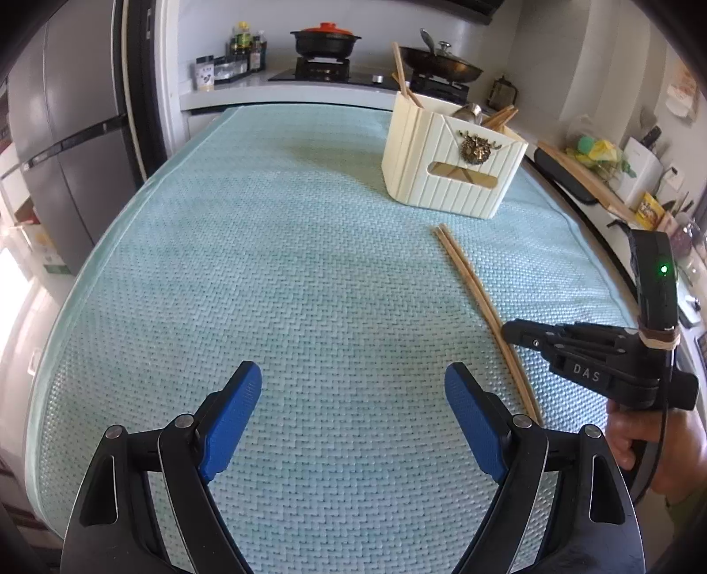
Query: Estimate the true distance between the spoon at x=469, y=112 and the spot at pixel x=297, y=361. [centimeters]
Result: 38.1cm
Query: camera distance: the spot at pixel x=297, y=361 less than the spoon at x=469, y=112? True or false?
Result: true
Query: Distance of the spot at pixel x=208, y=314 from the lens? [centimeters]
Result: 19.4cm
